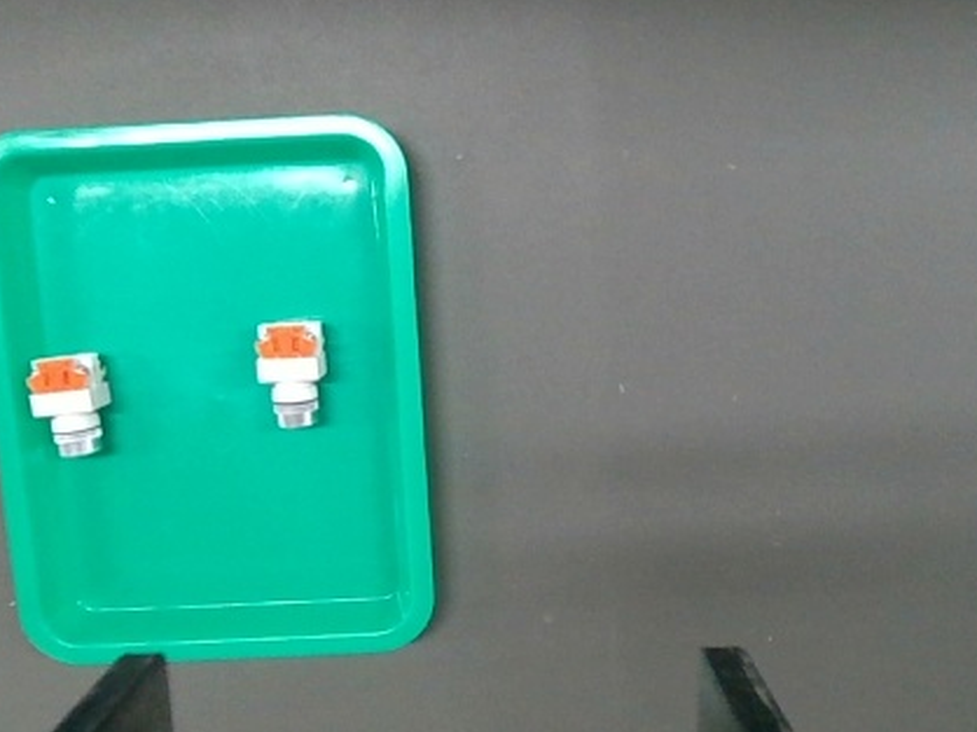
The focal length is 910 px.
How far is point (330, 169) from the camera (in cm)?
55.8
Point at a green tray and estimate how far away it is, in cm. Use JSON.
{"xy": [220, 534], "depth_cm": 59.1}
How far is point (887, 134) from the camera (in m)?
0.556
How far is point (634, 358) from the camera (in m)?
0.576
